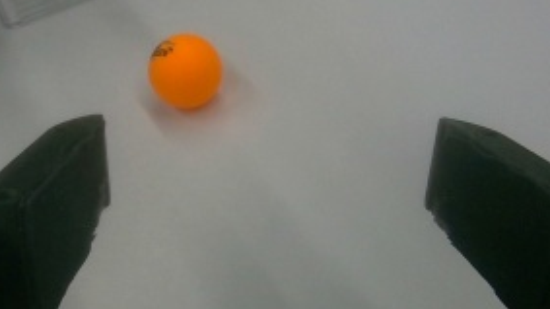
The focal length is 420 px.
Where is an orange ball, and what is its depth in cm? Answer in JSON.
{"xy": [185, 63], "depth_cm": 21.5}
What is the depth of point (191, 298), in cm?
17.4
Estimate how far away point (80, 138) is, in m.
0.067
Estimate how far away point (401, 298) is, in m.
0.169
